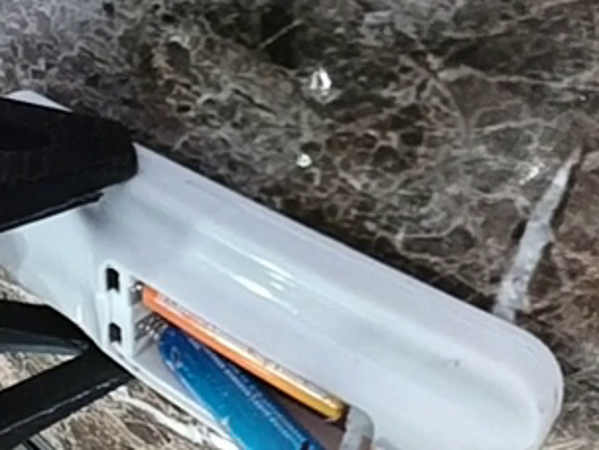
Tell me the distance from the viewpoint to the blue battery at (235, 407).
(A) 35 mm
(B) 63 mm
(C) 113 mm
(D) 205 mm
(C) 113 mm
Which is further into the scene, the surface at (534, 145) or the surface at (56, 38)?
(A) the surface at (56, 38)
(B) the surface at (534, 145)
(A) the surface at (56, 38)
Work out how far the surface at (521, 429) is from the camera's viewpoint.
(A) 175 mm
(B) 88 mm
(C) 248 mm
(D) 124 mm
(B) 88 mm
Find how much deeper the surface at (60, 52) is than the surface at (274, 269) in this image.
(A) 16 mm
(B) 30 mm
(B) 30 mm
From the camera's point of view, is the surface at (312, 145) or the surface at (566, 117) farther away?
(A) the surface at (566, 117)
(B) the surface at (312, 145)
(B) the surface at (312, 145)
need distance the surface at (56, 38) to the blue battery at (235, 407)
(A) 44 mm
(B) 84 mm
(B) 84 mm
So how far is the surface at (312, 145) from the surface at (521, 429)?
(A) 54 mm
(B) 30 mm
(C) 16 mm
(A) 54 mm
